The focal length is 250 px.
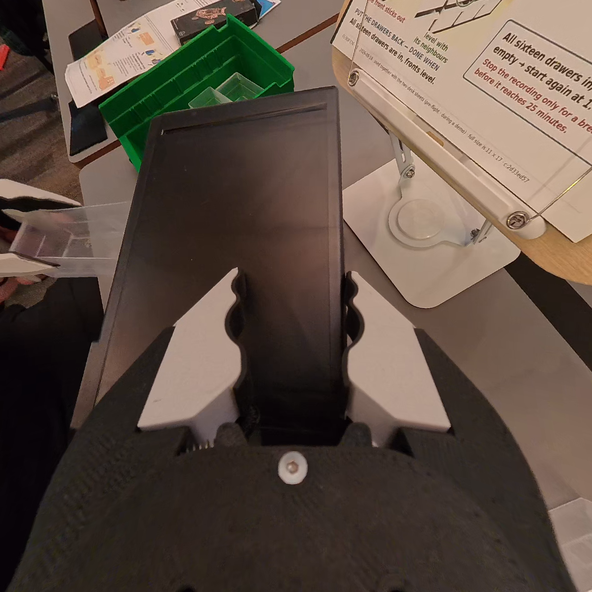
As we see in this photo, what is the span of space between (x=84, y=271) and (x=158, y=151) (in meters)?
0.125

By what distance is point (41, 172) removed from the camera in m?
1.688

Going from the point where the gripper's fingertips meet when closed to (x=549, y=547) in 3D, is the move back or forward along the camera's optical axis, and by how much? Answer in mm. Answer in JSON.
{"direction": "back", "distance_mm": 109}

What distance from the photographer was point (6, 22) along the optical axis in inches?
45.00

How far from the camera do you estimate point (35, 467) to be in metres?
0.331

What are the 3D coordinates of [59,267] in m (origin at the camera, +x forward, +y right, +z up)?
(0.219, -0.209, 0.025)

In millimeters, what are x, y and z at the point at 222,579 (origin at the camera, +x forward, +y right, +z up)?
(37, -11, -42)

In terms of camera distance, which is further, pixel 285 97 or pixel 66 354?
pixel 66 354

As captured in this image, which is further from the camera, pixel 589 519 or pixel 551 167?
pixel 589 519

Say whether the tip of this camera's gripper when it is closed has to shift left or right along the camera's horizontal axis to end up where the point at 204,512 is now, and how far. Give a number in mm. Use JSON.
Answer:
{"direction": "left", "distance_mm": 17}

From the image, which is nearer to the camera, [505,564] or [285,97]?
[505,564]

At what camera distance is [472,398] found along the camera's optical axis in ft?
0.220

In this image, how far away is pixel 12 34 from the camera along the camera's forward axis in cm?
131.6

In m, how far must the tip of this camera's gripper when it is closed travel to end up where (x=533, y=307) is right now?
0.331

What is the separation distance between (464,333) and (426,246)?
12.4 cm

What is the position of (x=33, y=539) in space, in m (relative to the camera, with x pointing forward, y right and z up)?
(0.044, -0.046, -0.043)

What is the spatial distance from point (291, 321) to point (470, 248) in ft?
1.050

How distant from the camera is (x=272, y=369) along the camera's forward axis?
0.133 meters

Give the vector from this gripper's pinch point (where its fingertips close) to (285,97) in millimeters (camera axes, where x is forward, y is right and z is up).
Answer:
(35, -9, 135)

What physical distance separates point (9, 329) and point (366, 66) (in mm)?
662

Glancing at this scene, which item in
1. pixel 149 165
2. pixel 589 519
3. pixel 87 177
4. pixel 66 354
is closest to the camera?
pixel 149 165

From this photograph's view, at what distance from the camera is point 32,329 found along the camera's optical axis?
435 millimetres

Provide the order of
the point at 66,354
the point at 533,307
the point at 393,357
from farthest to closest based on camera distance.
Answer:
the point at 66,354, the point at 533,307, the point at 393,357

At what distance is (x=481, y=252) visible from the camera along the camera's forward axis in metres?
0.332

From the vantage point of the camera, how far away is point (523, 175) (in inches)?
6.75

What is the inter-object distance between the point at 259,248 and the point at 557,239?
7.86 inches
